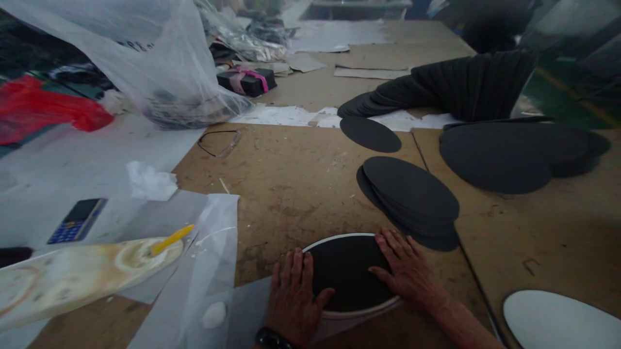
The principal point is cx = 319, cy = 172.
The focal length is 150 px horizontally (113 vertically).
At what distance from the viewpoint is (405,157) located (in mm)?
443

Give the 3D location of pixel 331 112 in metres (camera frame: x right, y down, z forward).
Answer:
(0.047, -0.307, 0.581)

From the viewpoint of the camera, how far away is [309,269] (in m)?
0.285

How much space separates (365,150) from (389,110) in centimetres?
27.2

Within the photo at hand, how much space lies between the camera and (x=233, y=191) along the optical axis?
0.397 meters

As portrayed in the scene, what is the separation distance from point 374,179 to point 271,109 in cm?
52.6

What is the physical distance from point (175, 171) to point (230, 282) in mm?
401

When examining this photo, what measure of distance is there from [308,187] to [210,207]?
0.803 feet

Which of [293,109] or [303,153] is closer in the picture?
[303,153]

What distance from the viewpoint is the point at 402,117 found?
1.838ft

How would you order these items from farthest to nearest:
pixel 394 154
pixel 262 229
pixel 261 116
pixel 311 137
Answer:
pixel 261 116 → pixel 311 137 → pixel 394 154 → pixel 262 229

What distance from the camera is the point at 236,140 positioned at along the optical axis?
486 mm

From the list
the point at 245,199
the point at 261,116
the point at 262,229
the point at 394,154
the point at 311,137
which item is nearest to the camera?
the point at 262,229

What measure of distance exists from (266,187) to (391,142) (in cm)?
42.2

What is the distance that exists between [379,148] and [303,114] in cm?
33.7

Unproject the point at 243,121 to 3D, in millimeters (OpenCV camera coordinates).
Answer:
(-279, -251, 557)

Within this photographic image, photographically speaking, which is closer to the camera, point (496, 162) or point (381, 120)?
point (496, 162)

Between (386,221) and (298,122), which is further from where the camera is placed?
(298,122)

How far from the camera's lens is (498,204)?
0.369 m

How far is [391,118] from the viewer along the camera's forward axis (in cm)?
55.7

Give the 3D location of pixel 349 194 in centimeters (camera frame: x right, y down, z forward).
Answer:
(7.7, 7.5, 39.0)

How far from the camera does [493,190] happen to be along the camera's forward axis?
0.387m

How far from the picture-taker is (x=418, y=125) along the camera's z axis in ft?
1.745
